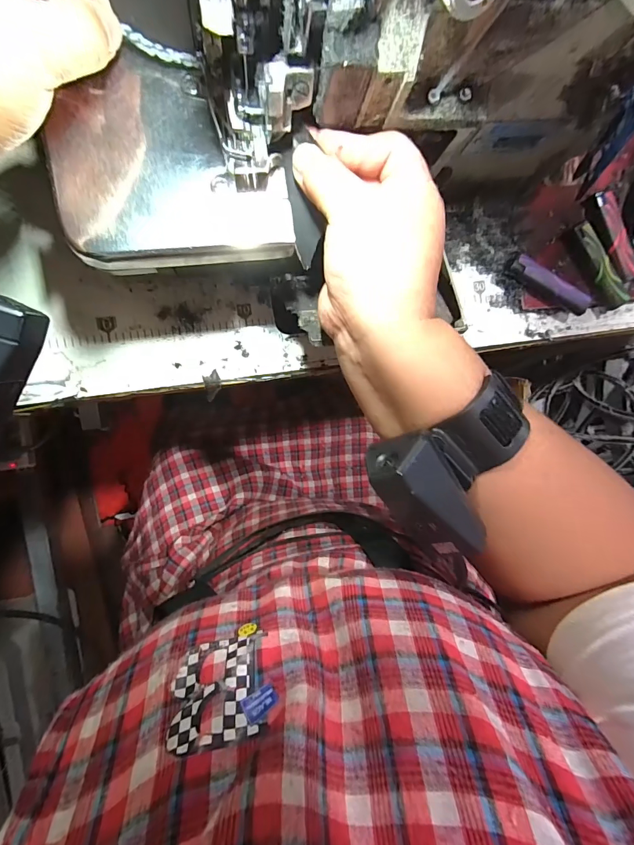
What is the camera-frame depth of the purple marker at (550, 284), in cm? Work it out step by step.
Edges: (510, 264), (586, 311)
Physical size parallel to the image plane ≈ 7.5 cm
Size in the image = sqrt((586 - 510)^2 + (311 - 264)^2) = 89 px
Focal length ≈ 370 px
Distance from the camera = focal length * physical size / size in the image = 370 * 7.5 / 89 = 31.2 cm
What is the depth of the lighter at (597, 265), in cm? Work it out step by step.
Edges: (572, 227), (619, 306)
Physical size parallel to the image plane ≈ 8.0 cm
Size in the image = sqrt((619 - 572)^2 + (306 - 227)^2) = 92 px
Distance from the camera = focal length * physical size / size in the image = 370 * 8.0 / 92 = 32.2 cm
